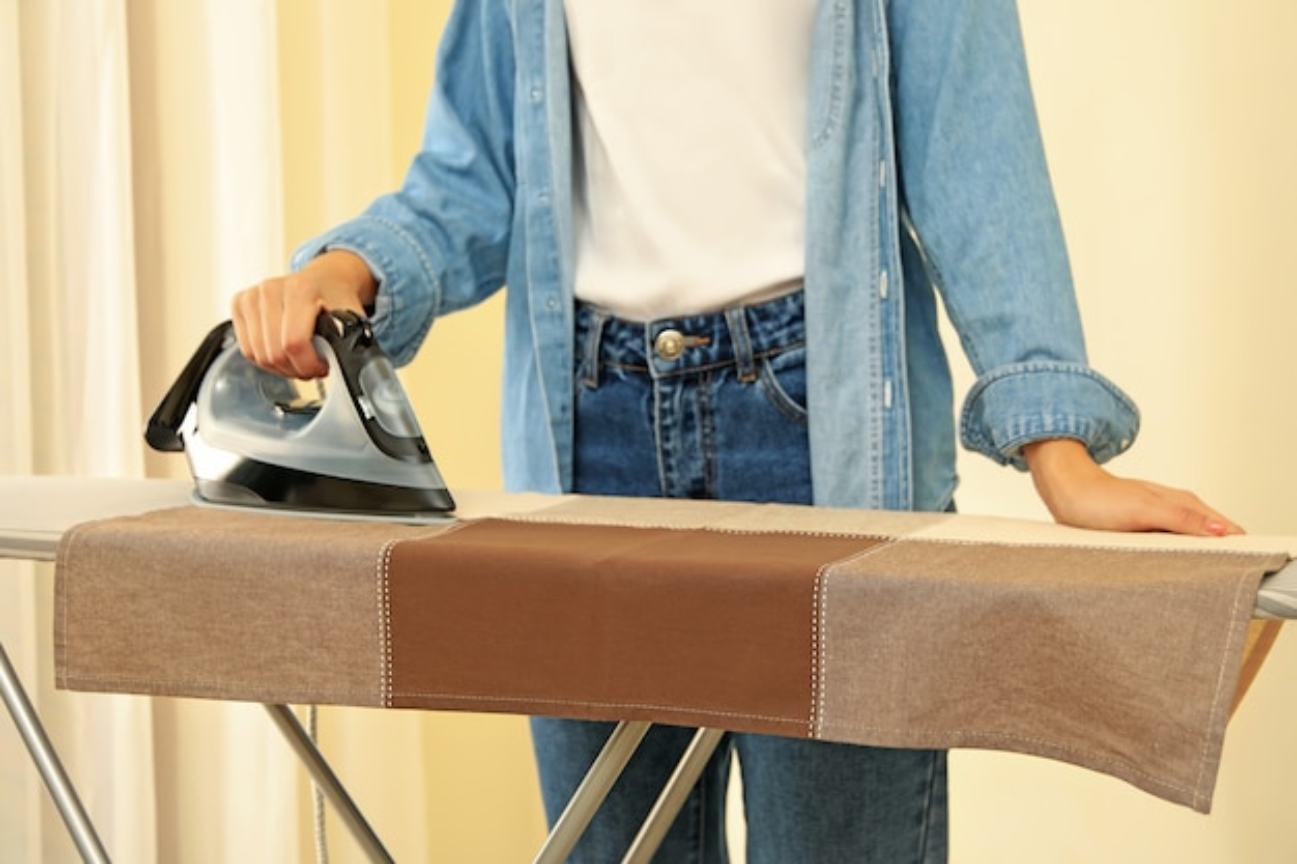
Q1. Which spans more at its longest, the belt loop seen at x=591, y=347 or the brown fabric seen at x=686, y=622? Reply in plain English.
A1. If the belt loop seen at x=591, y=347 and the brown fabric seen at x=686, y=622 were placed side by side, the bigger would be the brown fabric.

Q2. How far off is the brown fabric seen at x=686, y=622 from whoever took this picture? Reply in plain English.
A2. The z-distance from the camera to the brown fabric seen at x=686, y=622 is 2.07 m.

Q3. Could a parallel gripper set to 0.03 m close around the belt loop seen at x=591, y=347?
A3. Yes.

